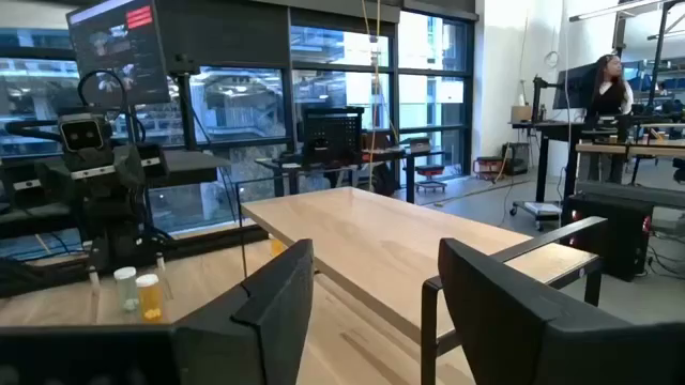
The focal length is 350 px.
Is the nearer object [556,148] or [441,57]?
[556,148]

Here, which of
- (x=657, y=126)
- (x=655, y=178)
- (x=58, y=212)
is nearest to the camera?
(x=58, y=212)

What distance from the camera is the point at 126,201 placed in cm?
62.3

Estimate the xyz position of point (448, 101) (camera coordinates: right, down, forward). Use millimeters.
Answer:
(1304, -1200, 4557)

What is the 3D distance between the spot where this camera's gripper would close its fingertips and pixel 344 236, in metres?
0.258

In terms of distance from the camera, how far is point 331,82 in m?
3.584

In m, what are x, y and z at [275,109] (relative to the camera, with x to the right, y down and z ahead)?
(-0.721, -0.804, 3.369)

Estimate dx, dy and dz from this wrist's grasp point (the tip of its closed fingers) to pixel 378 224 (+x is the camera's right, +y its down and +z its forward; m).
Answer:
(0.023, 0.019, 0.297)

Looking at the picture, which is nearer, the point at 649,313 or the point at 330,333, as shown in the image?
the point at 330,333

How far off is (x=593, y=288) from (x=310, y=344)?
308mm

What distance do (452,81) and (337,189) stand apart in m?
4.389

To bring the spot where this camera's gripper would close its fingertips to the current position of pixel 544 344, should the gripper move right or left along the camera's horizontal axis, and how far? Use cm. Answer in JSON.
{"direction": "right", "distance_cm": 2.3}

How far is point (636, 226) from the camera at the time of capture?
7.246 feet

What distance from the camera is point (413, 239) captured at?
0.354 meters

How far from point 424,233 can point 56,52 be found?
3.123 m

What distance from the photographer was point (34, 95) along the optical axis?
2.443 meters

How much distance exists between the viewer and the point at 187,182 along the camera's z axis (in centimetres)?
106.2

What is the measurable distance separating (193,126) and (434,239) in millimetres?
1259

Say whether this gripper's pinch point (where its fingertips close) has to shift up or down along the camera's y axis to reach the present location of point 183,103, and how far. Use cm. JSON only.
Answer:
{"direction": "up", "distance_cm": 35.5}

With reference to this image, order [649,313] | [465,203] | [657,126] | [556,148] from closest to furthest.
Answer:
[649,313] → [657,126] → [556,148] → [465,203]

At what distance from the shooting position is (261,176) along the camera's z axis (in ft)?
11.309

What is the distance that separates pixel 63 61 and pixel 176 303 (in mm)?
2862

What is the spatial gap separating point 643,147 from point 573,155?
2.243ft

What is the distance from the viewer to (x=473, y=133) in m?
4.614

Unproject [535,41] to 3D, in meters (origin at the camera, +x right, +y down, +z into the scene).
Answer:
(2.315, -1.885, 4.289)

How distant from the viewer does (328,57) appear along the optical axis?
11.436ft

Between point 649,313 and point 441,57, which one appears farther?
point 441,57
